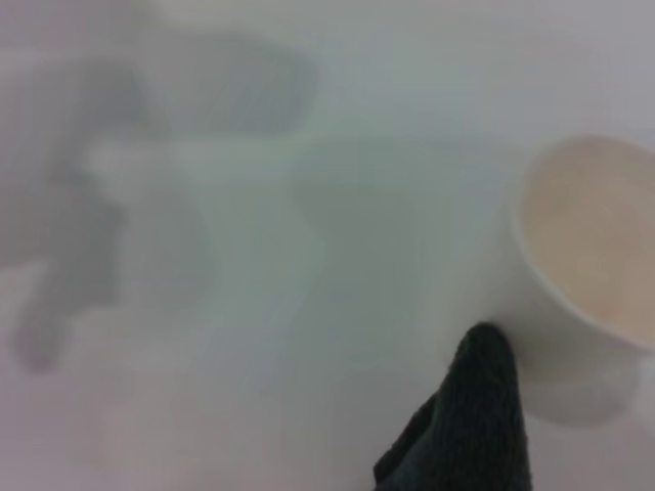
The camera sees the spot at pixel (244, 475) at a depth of 21.1 cm.
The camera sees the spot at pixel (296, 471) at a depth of 21.6 cm.
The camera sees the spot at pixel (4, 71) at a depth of 25.6 cm.
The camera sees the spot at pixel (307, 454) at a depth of 21.9 cm.
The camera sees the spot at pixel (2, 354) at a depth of 20.9 cm.
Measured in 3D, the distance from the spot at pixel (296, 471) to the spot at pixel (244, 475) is 1.8 cm.
